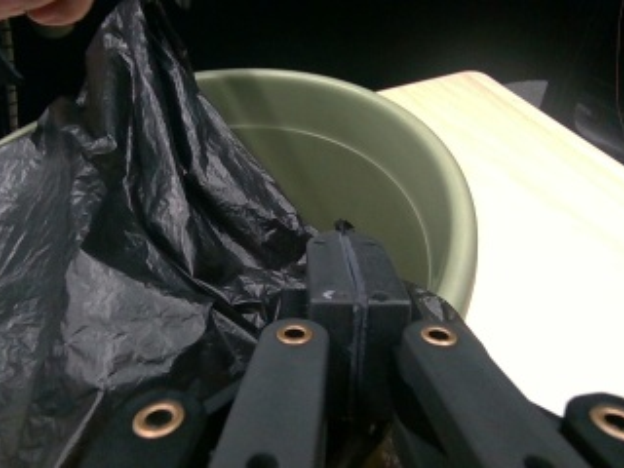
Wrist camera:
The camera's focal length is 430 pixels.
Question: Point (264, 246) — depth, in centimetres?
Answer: 17 centimetres

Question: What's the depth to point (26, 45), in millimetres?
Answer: 962 millimetres

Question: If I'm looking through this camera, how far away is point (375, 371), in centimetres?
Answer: 8 centimetres

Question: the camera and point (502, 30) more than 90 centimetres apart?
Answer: yes

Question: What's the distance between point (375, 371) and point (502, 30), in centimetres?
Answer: 154 centimetres

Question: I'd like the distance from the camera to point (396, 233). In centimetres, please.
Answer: 20 centimetres

